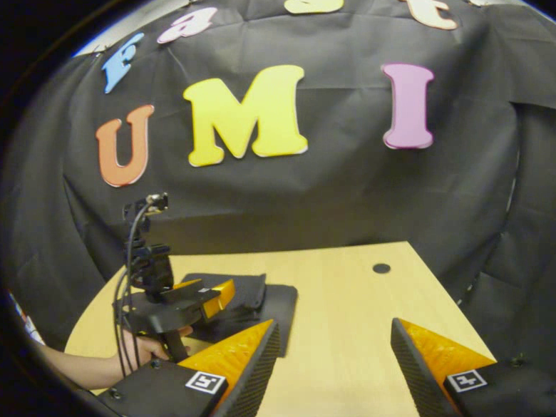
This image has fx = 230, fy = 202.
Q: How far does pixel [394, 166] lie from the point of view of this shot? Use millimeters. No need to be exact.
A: 595 mm
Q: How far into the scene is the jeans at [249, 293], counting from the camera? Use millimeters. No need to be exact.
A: 556 mm
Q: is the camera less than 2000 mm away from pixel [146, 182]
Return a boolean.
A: true
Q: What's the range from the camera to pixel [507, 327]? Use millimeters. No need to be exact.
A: 452 mm
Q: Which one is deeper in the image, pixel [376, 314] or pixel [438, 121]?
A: pixel [438, 121]
